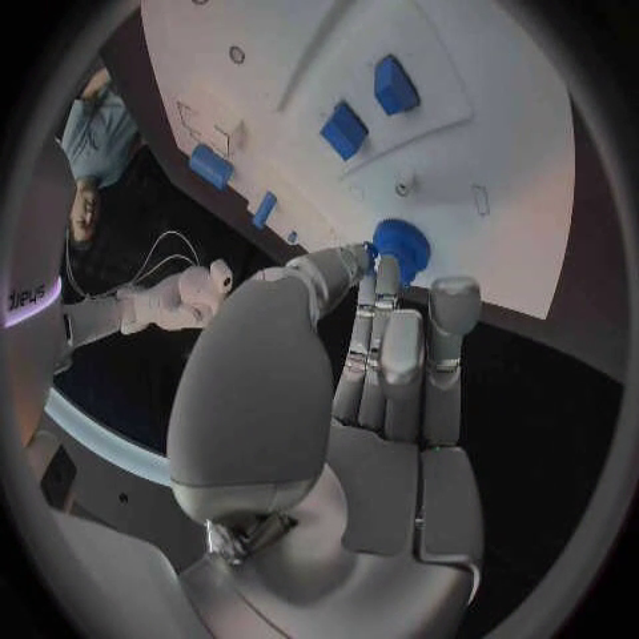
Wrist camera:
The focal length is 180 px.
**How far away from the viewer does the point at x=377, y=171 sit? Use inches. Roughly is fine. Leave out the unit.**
4

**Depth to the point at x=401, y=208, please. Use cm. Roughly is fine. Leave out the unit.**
13

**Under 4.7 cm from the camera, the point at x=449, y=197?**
no

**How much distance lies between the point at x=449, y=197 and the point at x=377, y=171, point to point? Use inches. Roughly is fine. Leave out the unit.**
2

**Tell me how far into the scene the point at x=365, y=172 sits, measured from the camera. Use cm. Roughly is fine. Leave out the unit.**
12

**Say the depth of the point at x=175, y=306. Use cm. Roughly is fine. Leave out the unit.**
33

